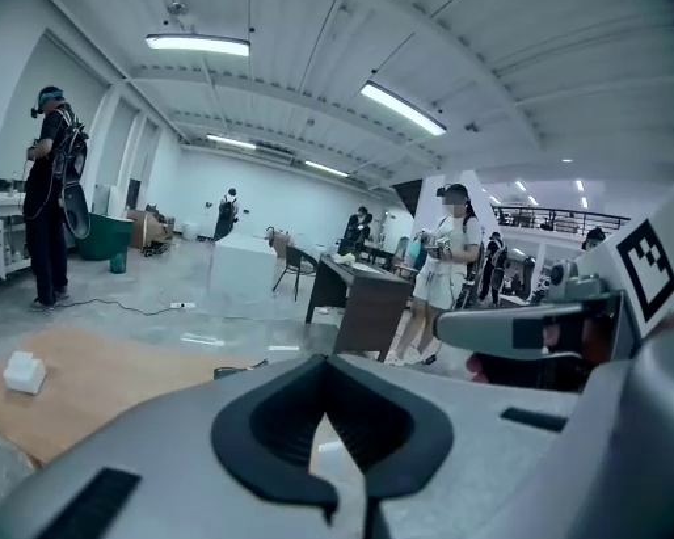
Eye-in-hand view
- Which is closer to where the photo was taken from, the spot at column 177, row 109 or the spot at column 333, row 291?
- The spot at column 333, row 291
- How far away from the viewer does the spot at column 184, row 155 sit?
- About 3.66 metres
- Estimate how far from the lens the spot at column 224, row 274 is.
- About 2.07 metres
- quick check: the spot at column 209, row 294 or the spot at column 421, row 192 closer to cam?
- The spot at column 209, row 294
- How much distance separates the camera from the spot at column 158, row 287?
- About 1.66 metres
